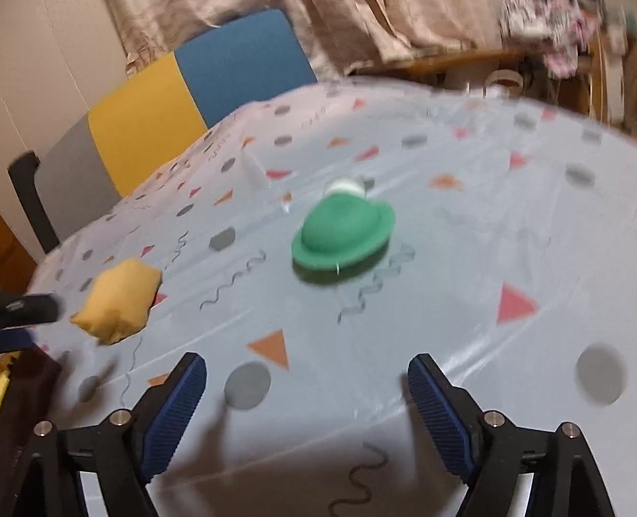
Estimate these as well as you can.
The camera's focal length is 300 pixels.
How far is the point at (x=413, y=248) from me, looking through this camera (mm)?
191 millimeters
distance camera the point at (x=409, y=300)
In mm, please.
161 millimeters
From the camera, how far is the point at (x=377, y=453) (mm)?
104 millimeters
